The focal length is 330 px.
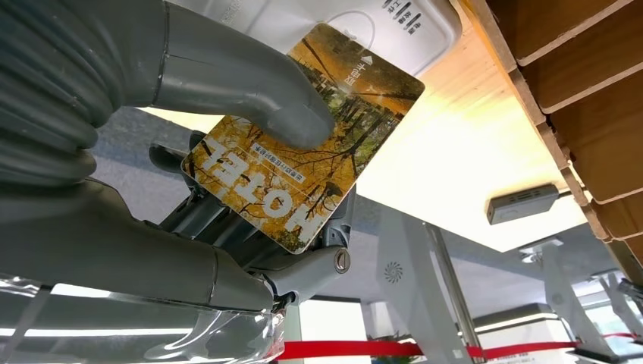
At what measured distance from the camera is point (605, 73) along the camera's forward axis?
10.9cm

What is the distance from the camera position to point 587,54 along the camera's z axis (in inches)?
4.57

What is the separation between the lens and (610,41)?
0.113 meters

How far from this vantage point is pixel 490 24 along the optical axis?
10.3cm

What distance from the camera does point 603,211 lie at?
149 millimetres

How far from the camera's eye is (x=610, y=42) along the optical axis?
0.370ft
